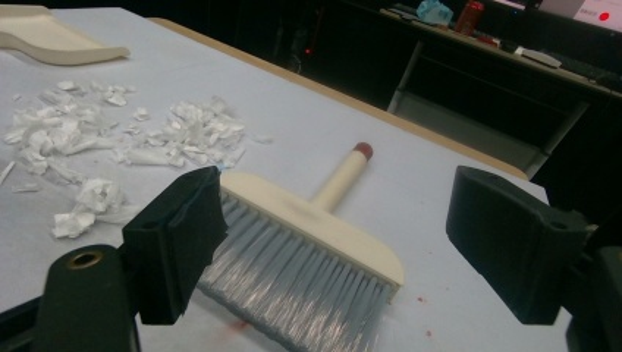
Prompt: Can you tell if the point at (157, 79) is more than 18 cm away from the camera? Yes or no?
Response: Yes

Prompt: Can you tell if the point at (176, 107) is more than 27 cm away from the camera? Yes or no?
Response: Yes

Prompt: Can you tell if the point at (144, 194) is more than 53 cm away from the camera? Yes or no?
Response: No

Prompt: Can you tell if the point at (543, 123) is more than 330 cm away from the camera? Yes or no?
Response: No

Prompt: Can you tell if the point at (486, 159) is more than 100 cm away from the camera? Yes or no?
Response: No

